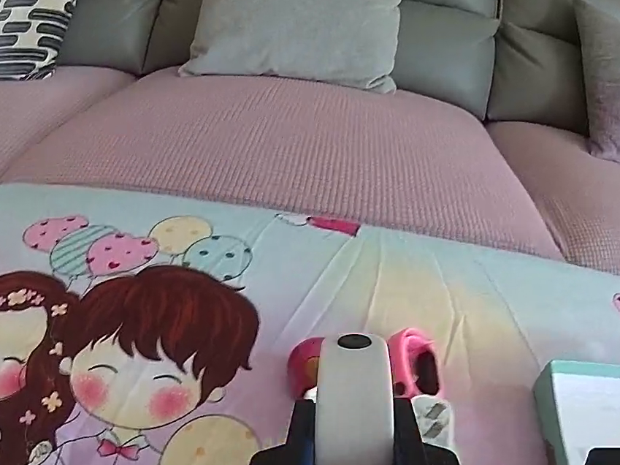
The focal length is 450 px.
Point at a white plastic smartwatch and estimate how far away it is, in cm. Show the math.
Location: (353, 439)
Edges: (315, 443), (393, 443)
Size in pixels = 393 - 315 = 78 px
True size ≈ 1.9 cm
Depth = focal length · true size / size in pixels = 450 · 1.9 / 78 = 11.0 cm
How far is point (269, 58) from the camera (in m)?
0.716
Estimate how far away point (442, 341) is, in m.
0.340
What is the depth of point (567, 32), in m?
0.843
